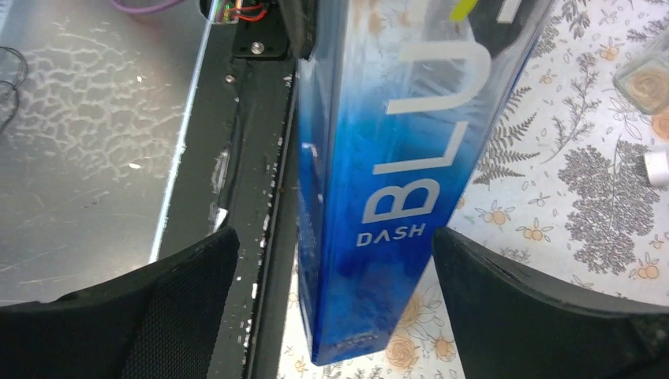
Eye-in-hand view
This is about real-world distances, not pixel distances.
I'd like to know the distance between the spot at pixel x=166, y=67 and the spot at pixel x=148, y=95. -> 4.2 cm
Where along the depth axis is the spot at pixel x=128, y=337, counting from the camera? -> 7.2 cm
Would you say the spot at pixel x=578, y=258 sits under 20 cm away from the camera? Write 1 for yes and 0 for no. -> 0
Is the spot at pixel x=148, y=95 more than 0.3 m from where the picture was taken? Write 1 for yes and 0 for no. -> 1
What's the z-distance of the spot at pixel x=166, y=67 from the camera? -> 43.2 cm
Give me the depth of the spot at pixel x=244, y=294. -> 34.8 cm
